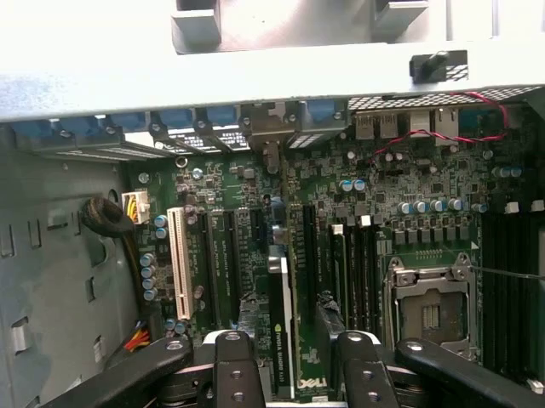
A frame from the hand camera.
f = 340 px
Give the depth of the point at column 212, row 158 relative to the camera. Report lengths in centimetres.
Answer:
Somewhere near 26.0 cm.
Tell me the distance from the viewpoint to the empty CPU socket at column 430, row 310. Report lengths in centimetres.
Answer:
The depth is 27.2 cm.
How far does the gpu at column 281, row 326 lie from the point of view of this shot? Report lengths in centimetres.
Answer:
Around 19.3 cm.
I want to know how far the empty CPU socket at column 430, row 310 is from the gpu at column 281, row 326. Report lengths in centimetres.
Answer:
About 14.8 cm.
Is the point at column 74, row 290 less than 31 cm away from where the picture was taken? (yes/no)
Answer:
yes
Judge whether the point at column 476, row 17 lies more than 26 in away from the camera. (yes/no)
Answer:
no
